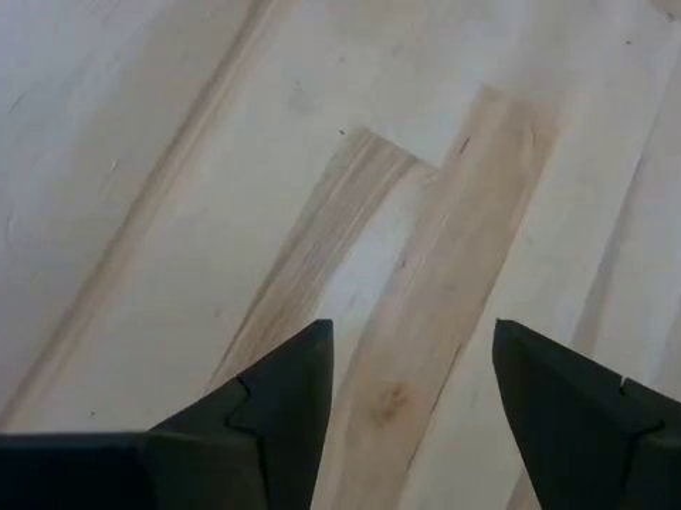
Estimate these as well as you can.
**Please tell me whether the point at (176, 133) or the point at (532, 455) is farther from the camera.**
The farther one is the point at (176, 133).

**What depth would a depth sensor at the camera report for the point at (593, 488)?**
64 millimetres from the camera.

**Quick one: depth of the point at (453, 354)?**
It's 189 millimetres away.

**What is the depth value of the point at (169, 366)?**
171 millimetres from the camera.

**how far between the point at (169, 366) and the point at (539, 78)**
It's about 204 millimetres.

